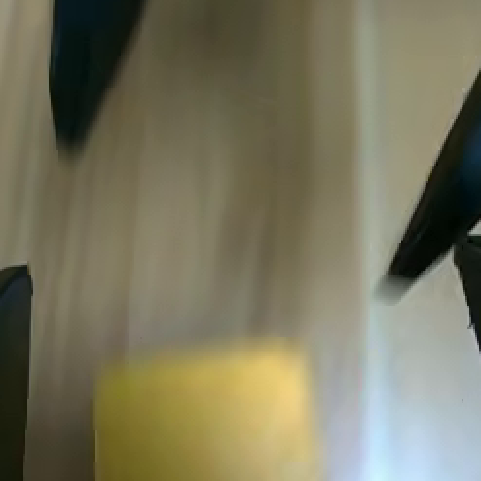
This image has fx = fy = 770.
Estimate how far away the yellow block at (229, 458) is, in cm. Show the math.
Real span ≈ 5.0 cm
Endpoints: (96, 463), (320, 455)
Span in pixels = √((320 - 96)² + (463 - 455)²) = 224 px
Distance from the camera = focal length × real span / span in pixels = 770 × 5.0 / 224 = 17.2 cm
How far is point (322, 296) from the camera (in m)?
0.26
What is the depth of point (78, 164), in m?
0.28
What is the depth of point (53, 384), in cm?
25.5
